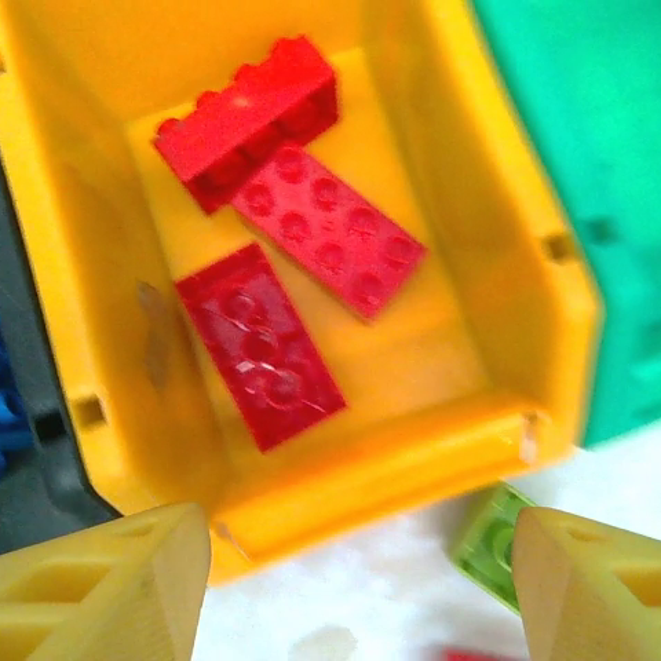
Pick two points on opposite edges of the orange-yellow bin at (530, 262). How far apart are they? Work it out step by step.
Actual size ≈ 12.1 cm
Edge pixels: (42, 305), (541, 166)
Apparent size = √((541 - 42)² + (305 - 166)²) = 518 px
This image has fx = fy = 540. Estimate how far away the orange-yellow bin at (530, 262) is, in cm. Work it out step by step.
Distance from the camera = focal length · actual size / apparent size = 540 · 12.1 / 518 = 12.6 cm
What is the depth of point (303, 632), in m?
0.191
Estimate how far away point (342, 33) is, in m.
0.201
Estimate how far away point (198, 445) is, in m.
0.164
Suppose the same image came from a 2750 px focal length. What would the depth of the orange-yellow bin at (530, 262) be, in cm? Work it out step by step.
Distance from the camera = focal length · actual size / apparent size = 2750 · 12.1 / 518 = 64.2 cm
